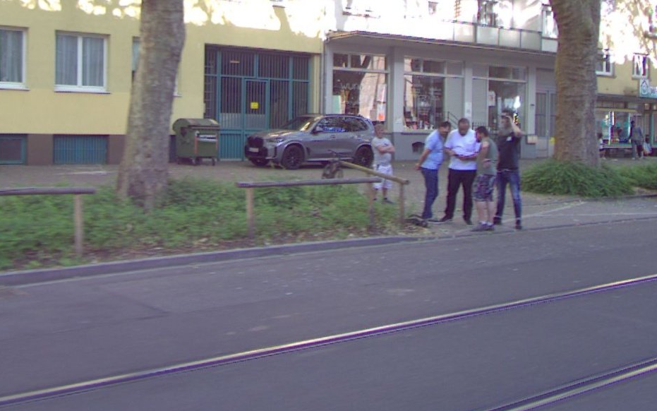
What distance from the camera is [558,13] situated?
1741 cm

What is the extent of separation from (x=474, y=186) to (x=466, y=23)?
2086 centimetres

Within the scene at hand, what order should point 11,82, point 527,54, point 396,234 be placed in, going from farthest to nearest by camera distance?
1. point 527,54
2. point 11,82
3. point 396,234

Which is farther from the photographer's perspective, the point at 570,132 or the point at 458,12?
the point at 458,12

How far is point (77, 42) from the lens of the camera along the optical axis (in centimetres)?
2030

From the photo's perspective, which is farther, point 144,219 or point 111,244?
point 144,219

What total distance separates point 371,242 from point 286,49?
1701 centimetres

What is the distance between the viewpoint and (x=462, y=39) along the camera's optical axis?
2904 cm

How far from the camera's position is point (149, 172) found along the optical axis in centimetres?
1057

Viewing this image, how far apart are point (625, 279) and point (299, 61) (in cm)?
2057

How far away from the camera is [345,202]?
1179 cm

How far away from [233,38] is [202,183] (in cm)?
1328

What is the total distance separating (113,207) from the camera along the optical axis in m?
9.12

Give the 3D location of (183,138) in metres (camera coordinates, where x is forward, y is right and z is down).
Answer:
(21.58, -4.56, -1.99)

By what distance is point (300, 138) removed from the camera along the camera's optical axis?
72.8ft

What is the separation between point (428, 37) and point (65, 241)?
72.2ft

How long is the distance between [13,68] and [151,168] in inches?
442

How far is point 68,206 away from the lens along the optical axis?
861 cm

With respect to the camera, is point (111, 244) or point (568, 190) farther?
point (568, 190)

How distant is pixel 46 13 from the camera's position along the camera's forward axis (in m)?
19.3

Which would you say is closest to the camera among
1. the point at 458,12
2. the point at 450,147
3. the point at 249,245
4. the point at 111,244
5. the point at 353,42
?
the point at 111,244

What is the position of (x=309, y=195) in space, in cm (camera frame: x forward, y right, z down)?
(1332, -39, -19)

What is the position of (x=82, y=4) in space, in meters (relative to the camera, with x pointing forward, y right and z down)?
(19.98, -7.50, -5.89)
